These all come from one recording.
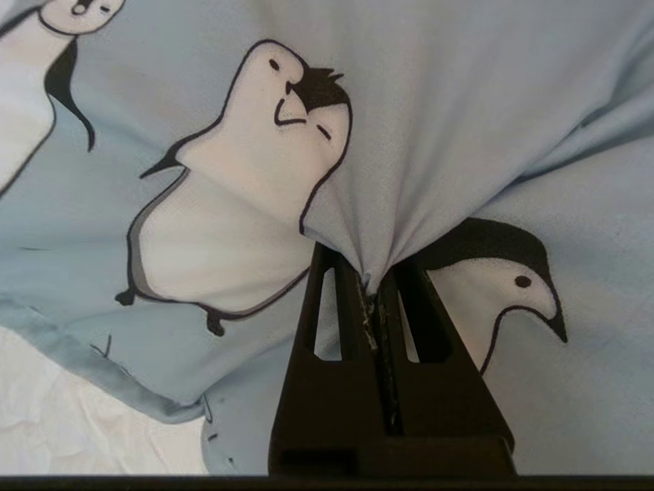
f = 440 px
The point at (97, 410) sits seventy-one centimetres from the camera.
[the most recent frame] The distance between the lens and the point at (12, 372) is eighty-two centimetres.
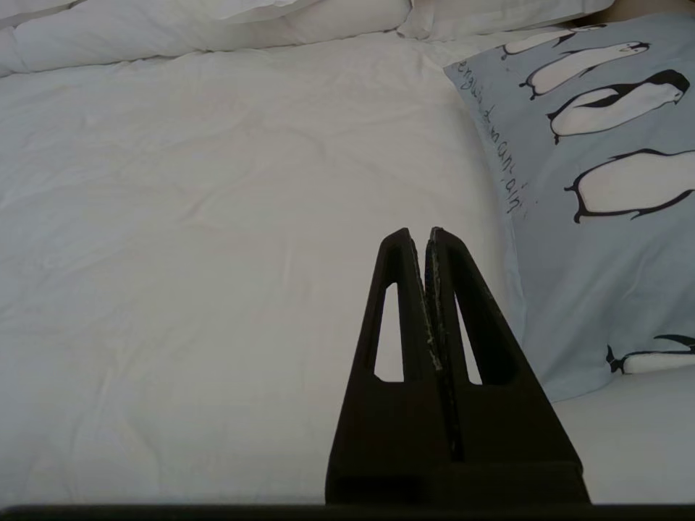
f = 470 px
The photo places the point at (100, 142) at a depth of eighty centimetres.
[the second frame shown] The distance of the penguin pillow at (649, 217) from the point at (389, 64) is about seventy-one centimetres.
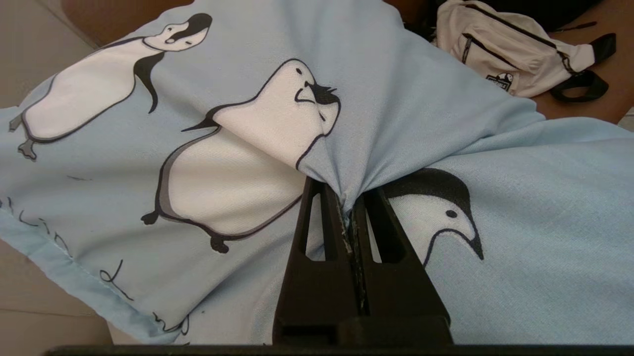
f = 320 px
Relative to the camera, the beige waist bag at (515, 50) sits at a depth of sixty-five centimetres.
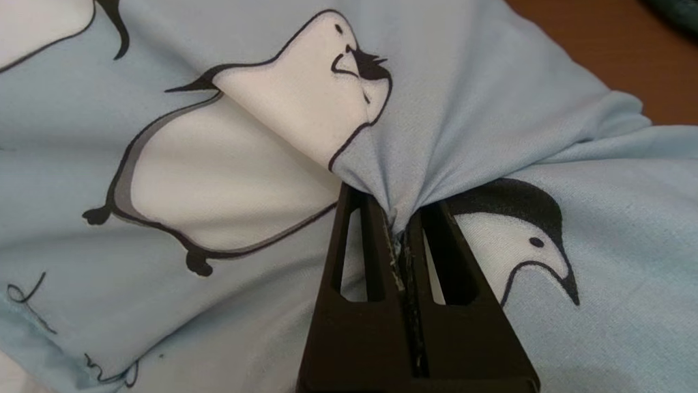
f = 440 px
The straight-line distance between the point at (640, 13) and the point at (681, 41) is eight centimetres.
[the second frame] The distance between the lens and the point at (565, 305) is thirty-two centimetres.
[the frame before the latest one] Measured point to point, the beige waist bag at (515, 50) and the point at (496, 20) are eight centimetres apart.
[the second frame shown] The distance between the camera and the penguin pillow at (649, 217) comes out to thirty-two centimetres.
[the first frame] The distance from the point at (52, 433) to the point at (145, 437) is twenty-two centimetres.
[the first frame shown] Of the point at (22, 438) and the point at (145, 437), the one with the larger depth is the point at (22, 438).
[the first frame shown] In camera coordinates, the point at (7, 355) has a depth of eighty-three centimetres.
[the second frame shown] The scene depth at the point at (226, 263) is fifty-three centimetres.
